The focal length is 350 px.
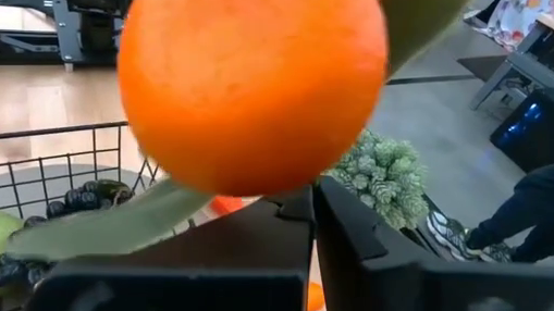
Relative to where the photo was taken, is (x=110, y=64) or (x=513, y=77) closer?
(x=110, y=64)

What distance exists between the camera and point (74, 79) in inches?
22.86

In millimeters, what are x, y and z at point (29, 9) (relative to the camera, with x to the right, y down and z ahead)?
(-481, -285, 663)

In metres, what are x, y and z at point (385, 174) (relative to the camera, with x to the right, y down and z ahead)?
(0.144, 0.025, 0.479)

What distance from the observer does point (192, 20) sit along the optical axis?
6.5cm

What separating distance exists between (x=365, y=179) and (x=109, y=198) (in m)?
0.305

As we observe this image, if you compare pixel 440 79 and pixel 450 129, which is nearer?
pixel 450 129

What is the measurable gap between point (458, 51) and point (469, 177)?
226.2 centimetres

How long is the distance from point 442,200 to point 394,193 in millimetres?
1942

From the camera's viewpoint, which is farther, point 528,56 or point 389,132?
point 528,56

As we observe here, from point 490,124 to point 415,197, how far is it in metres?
3.346

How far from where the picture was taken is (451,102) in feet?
10.990

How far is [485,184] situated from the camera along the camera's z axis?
8.182 feet

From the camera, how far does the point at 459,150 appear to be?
2.727 m

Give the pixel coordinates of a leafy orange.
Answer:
(250, 69)

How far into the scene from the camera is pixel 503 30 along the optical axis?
3.793 m

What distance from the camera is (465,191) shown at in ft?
7.688

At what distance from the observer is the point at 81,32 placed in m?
0.586
